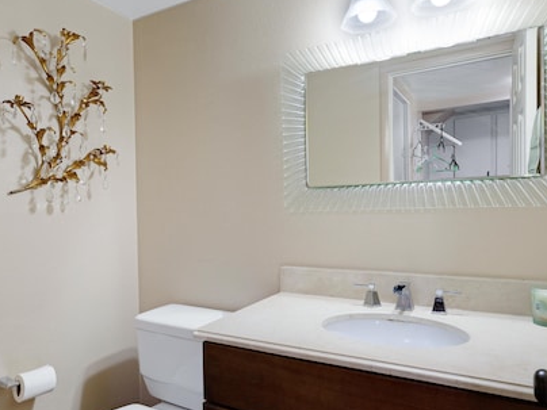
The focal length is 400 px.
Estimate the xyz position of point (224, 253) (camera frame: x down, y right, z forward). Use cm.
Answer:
(23, -23, 185)

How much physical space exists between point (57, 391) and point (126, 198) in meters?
0.94

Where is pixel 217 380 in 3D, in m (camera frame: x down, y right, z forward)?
(0.52, -0.17, 1.17)

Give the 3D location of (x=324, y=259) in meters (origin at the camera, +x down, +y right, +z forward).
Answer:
(0.22, 0.20, 1.61)

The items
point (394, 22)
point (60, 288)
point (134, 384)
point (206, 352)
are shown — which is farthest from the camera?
point (134, 384)

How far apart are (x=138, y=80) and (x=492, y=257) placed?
1833 mm

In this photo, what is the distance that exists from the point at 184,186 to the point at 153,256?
16.7 inches

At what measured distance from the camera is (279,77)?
1699 millimetres

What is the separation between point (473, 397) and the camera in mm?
849

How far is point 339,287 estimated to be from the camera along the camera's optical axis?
1.56 meters

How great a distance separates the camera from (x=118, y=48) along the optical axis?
203cm

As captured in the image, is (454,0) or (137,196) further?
(137,196)

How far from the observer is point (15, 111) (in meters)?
1.57

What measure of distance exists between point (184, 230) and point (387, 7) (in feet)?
4.26

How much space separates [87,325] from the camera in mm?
1836

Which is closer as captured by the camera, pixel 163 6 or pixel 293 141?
pixel 293 141

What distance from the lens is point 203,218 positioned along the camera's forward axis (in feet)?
6.22

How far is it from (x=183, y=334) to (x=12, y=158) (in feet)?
3.22

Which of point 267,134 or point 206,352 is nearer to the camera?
point 206,352

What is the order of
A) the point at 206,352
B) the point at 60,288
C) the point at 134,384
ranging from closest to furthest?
the point at 206,352
the point at 60,288
the point at 134,384

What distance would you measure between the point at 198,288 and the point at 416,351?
1.16 metres

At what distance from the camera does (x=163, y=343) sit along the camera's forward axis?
5.32ft

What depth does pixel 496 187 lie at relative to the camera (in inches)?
52.1
